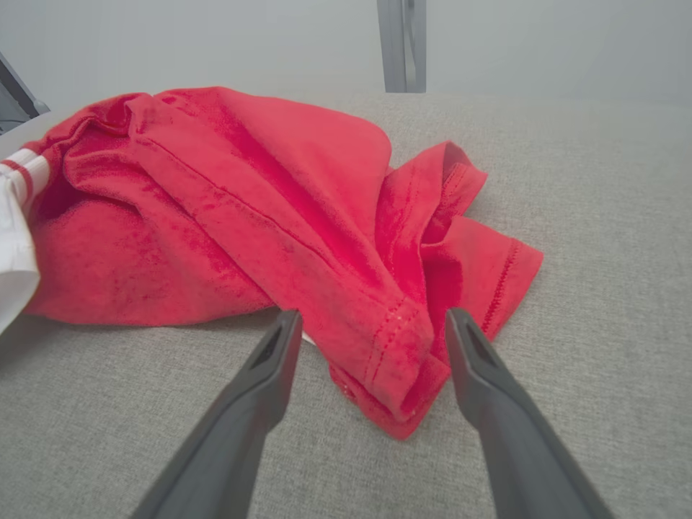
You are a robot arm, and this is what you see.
Of point (627, 379) and point (607, 182), which sits deeper in the scene?

Point (607, 182)

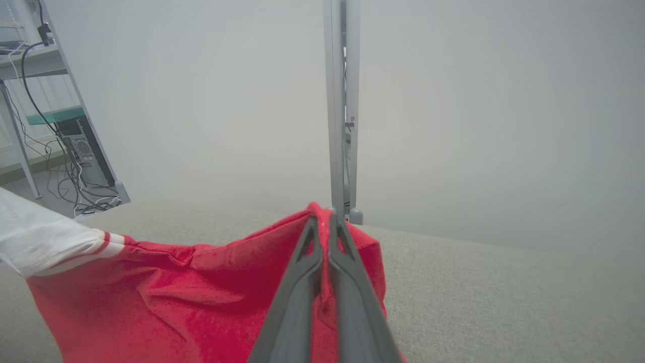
Of point (396, 105) and point (426, 213), which sits deeper in the scene?

Point (426, 213)

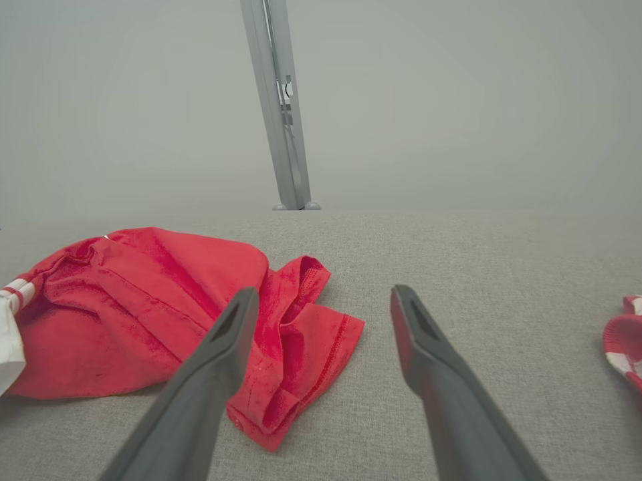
Of point (607, 452) and point (548, 162), which sits deeper in the scene?

Point (548, 162)

